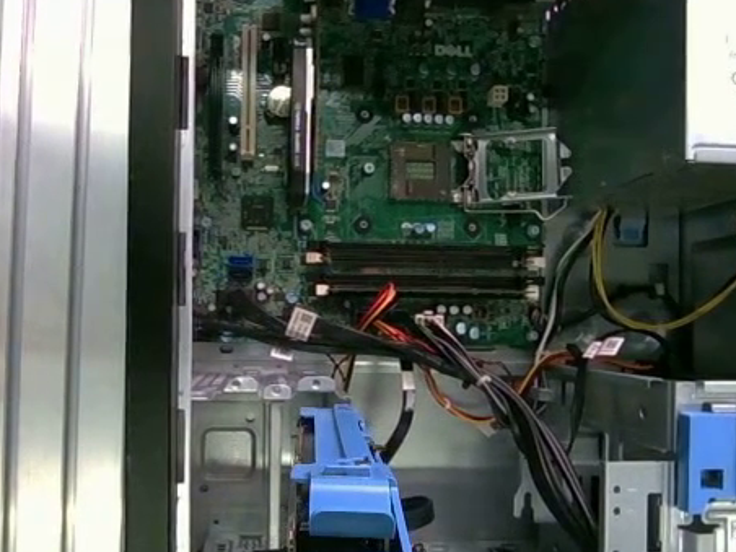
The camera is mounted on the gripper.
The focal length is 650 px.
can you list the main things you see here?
there's a circuit board, memory slots, an open cpu socket, bundles of cables, blue plastic parts and a metal case.
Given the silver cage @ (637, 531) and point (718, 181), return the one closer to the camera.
the silver cage @ (637, 531)
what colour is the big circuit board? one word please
green
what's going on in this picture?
it's a look inside an open desktop computer case, with the main circuit board, a bunch of cables and some plastic brackets showing.
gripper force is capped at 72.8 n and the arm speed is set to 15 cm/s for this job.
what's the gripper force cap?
the gripper force is capped at 72.8 n.
